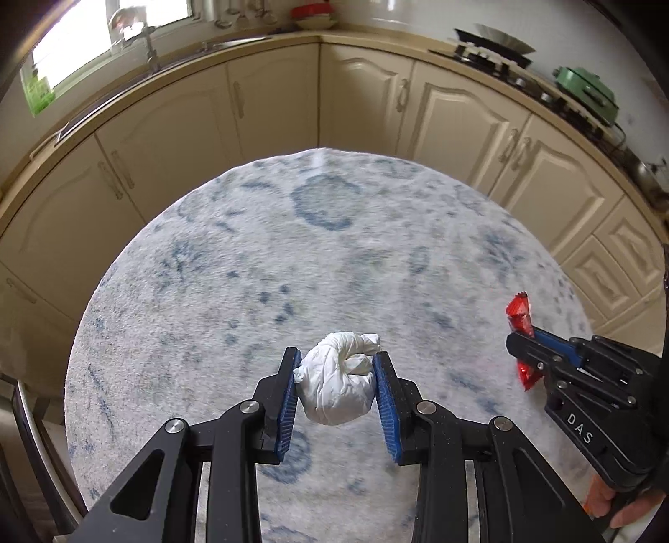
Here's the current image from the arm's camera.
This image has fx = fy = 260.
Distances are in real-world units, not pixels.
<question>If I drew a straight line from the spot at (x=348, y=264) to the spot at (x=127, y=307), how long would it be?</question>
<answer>0.197 m</answer>
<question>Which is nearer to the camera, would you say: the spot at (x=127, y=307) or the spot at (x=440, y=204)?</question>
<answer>the spot at (x=127, y=307)</answer>
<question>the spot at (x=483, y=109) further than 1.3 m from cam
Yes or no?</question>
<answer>no</answer>
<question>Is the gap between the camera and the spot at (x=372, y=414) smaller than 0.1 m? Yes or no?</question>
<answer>no</answer>
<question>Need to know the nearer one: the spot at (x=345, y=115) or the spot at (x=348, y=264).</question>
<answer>the spot at (x=348, y=264)</answer>
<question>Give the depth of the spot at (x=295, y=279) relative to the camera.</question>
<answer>0.192 m</answer>
